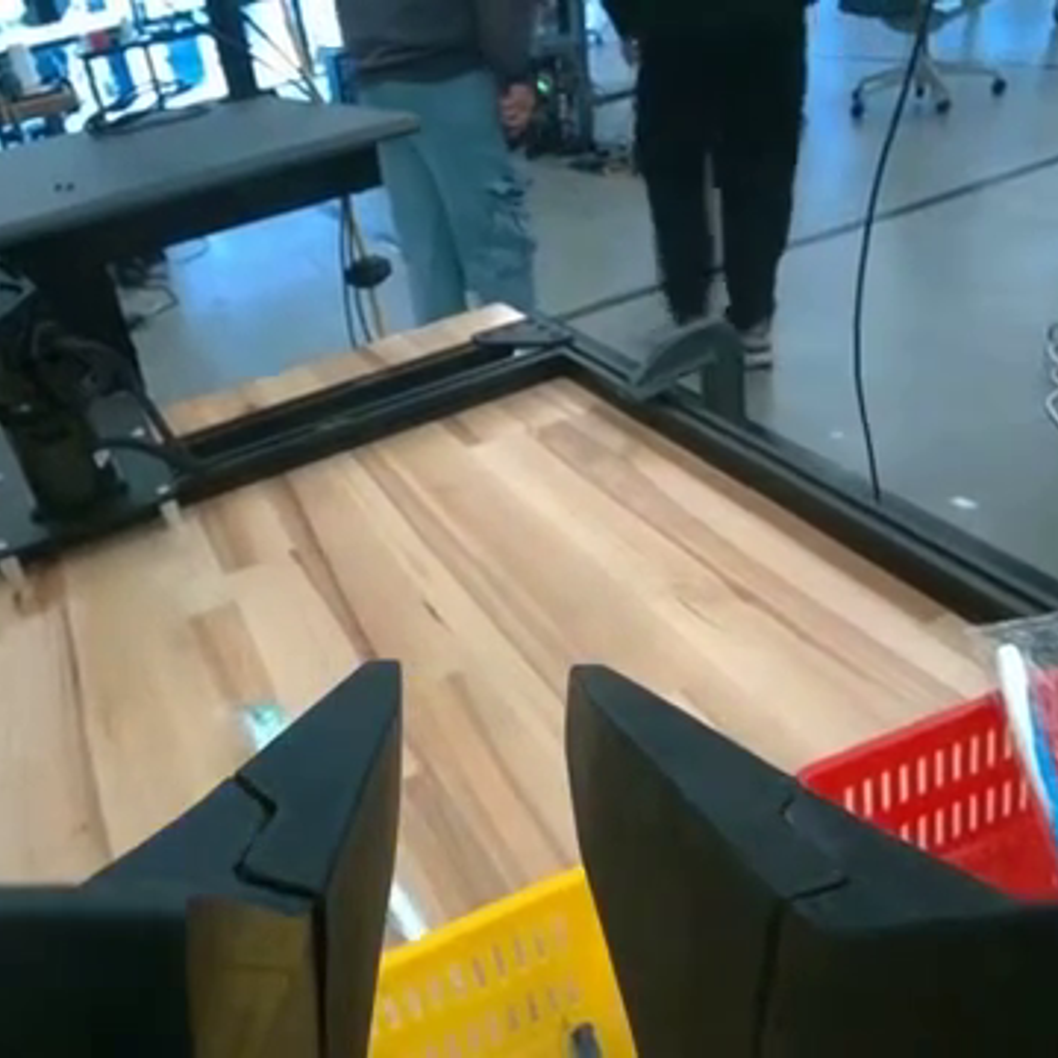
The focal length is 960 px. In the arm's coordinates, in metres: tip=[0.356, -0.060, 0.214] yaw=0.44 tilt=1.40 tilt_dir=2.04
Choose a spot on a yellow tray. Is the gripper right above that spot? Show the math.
Yellow tray: at (501, 983)
Where the gripper would land: below the image
Gap right in the image: about -0.019 m
Gap up in the image: about 0.093 m
Image right, in the arm's axes = (cos(yaw), sin(yaw)) = (cos(0.44), sin(0.44)) = (0.905, 0.426)
Image up, in the arm's axes = (-sin(yaw), cos(yaw)) = (-0.426, 0.905)
Move = gap right * image right + gap up * image up = -0.019 * (0.905, 0.426) + 0.093 * (-0.426, 0.905) = (-0.057, 0.076) m
New position = tip + move = (0.356, -0.060) + (-0.057, 0.076) = (0.299, 0.016) m
Distance to move = sqrt((-0.057)^2 + 0.076^2) = 0.095 m
Lined up (within 0.02 m)? 0.095 >= 0.02, so no
